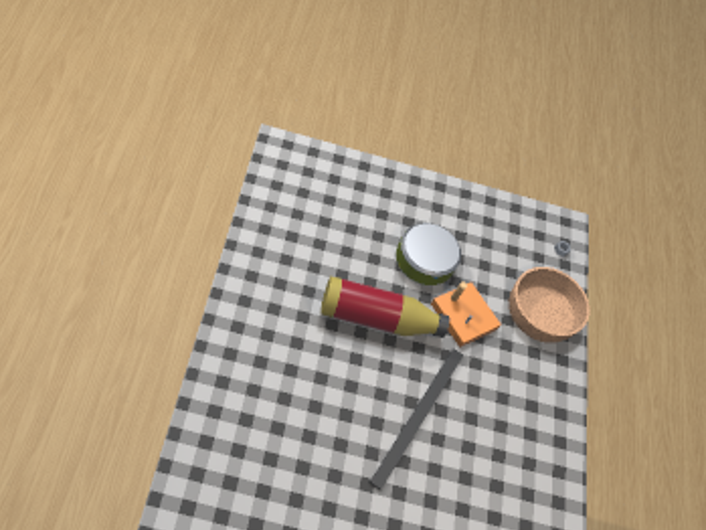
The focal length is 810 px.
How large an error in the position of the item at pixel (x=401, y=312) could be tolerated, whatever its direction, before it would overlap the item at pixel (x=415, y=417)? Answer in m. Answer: 0.022
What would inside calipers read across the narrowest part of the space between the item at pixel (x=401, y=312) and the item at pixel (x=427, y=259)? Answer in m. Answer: 0.044
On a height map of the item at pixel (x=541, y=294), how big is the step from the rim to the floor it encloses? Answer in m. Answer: 0.029
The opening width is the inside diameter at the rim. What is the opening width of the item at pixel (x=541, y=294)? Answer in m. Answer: 0.098
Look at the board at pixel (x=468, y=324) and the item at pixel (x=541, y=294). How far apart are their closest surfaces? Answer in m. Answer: 0.026
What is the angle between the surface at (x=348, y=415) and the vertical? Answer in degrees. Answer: 90
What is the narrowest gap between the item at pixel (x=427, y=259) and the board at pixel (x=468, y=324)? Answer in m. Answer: 0.018
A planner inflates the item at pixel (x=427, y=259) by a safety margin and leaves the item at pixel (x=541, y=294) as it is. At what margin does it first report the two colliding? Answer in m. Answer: 0.081
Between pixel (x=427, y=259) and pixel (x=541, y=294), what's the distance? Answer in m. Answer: 0.178
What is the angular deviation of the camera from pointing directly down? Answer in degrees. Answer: 34
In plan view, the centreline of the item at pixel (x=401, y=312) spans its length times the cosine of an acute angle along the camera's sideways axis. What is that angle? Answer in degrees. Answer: 9
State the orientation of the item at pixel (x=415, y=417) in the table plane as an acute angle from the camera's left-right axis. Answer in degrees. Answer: 59
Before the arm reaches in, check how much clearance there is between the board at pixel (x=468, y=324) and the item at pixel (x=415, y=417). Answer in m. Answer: 0.009
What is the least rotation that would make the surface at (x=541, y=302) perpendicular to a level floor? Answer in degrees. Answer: 90
